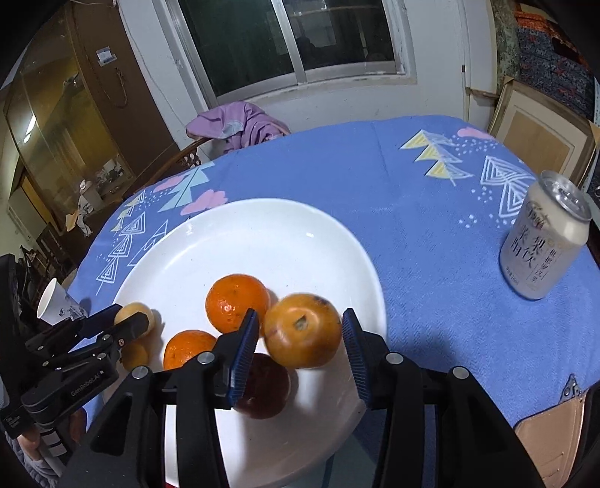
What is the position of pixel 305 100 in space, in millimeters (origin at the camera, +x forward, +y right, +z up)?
(965, 17, 779)

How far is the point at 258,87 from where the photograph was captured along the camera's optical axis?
3.344ft

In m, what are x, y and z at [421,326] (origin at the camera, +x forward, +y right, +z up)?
(0.142, 0.085, -0.050)

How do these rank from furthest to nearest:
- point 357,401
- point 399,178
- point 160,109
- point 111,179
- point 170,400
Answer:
point 111,179 → point 160,109 → point 399,178 → point 357,401 → point 170,400

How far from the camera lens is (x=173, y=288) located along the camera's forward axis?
214 mm

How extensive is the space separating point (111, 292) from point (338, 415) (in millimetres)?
348

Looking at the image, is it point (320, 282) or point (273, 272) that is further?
point (273, 272)

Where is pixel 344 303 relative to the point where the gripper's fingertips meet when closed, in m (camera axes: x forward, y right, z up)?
(0.025, 0.028, 0.004)

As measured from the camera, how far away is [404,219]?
207 mm

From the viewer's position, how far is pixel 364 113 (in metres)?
0.983

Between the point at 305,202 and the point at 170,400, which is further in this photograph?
the point at 305,202

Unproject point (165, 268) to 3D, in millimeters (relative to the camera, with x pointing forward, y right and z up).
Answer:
(224, -150, -13)

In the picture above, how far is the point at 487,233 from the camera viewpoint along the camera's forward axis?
0.170 metres

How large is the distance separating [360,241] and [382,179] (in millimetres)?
100

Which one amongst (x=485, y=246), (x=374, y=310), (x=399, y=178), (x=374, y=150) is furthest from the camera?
(x=374, y=150)

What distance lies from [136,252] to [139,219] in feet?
0.379

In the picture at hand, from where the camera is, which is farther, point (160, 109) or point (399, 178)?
point (160, 109)

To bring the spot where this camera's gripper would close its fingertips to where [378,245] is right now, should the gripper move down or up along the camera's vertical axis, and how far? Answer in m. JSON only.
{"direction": "up", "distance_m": 0.046}

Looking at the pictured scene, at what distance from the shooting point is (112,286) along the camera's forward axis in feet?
0.876

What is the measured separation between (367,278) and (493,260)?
0.130m

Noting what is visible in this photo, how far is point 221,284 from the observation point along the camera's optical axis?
0.490ft

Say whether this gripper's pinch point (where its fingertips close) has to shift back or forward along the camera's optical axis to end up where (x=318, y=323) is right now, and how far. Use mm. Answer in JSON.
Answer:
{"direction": "back", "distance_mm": 22}

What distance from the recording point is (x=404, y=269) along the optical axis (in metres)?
0.175

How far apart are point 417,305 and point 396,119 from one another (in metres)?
0.366

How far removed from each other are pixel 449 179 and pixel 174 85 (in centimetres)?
136.3

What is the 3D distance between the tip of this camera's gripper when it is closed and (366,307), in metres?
0.039

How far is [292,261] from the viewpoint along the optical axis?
0.645 ft
